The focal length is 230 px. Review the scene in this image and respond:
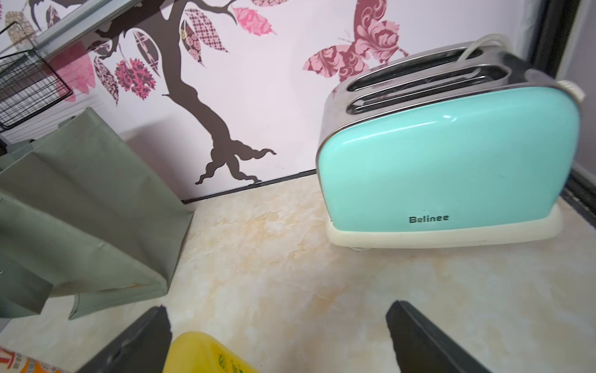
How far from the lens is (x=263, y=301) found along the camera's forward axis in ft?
1.20

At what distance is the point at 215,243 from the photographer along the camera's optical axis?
49.8 centimetres

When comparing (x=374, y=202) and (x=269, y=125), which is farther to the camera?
(x=269, y=125)

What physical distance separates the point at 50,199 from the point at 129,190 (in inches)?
5.13

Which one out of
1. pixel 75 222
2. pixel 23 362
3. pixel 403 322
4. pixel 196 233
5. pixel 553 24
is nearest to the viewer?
pixel 403 322

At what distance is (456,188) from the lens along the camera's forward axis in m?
0.28

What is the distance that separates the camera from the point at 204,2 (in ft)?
1.31

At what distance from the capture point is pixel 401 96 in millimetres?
274

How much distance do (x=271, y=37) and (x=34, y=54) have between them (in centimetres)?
47.1

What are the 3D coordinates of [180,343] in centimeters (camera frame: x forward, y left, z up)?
(13.8, 7.3, -9.0)

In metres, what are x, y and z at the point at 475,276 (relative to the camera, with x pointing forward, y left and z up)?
(0.307, -0.216, -0.104)

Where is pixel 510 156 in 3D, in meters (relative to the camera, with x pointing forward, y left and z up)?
(0.249, -0.209, 0.028)

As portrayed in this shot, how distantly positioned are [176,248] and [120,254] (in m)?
0.14

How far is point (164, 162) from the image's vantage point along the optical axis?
61.3 centimetres

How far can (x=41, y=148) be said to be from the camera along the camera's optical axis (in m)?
0.32

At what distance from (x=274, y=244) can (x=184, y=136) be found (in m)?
0.35

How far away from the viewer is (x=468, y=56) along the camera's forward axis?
0.30m

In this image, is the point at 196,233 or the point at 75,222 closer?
the point at 75,222

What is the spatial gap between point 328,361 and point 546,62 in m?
0.54

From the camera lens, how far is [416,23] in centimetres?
42.4

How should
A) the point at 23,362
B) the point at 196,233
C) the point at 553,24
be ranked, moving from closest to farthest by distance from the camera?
1. the point at 23,362
2. the point at 553,24
3. the point at 196,233

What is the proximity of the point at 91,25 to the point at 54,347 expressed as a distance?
0.58 m

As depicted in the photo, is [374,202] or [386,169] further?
[374,202]
